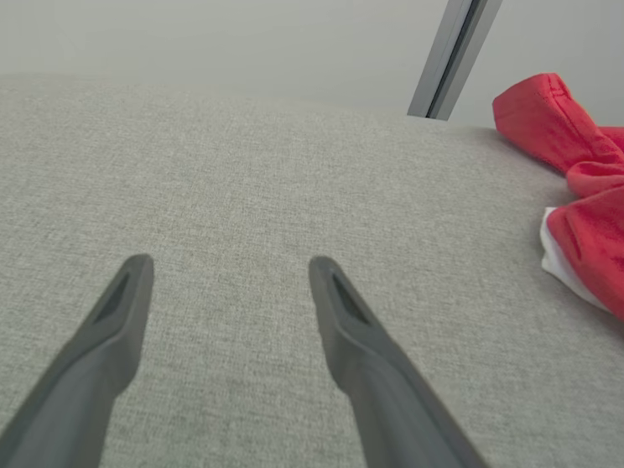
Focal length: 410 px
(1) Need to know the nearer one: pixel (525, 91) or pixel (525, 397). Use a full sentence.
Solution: In the comparison between pixel (525, 91) and pixel (525, 397), the closer to the camera is pixel (525, 397).
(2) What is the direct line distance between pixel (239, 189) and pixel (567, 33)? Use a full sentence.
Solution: In the real scene, pixel (239, 189) and pixel (567, 33) are separated by 57.6 cm, point to point.
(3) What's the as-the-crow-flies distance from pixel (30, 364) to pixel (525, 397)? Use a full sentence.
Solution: Measured point to point, pixel (30, 364) and pixel (525, 397) are 18.2 cm apart.
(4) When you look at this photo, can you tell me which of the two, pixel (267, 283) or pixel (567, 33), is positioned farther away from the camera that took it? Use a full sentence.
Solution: Of pixel (267, 283) and pixel (567, 33), the more remote from the camera is pixel (567, 33).
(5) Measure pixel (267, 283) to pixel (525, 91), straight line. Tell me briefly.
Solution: The distance of pixel (267, 283) from pixel (525, 91) is about 24.5 cm.
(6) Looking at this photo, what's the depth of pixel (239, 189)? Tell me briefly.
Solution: Judging by eye, pixel (239, 189) is 23.1 cm from the camera.
